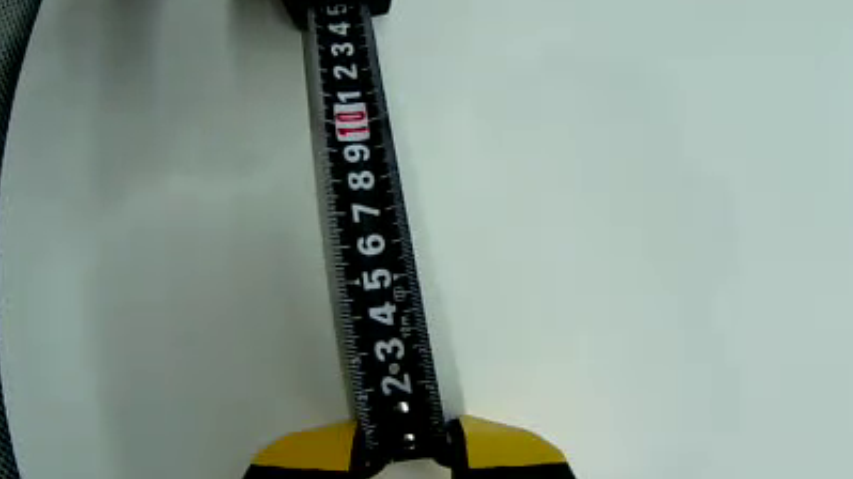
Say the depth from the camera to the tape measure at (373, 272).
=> 12.3 cm
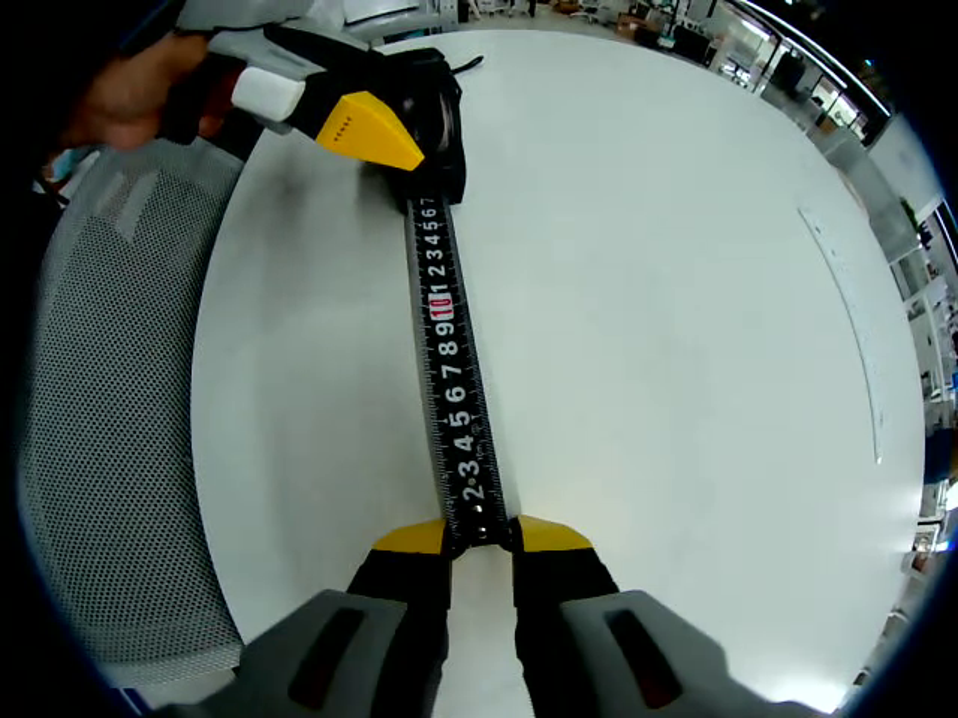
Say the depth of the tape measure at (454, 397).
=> 12.3 cm
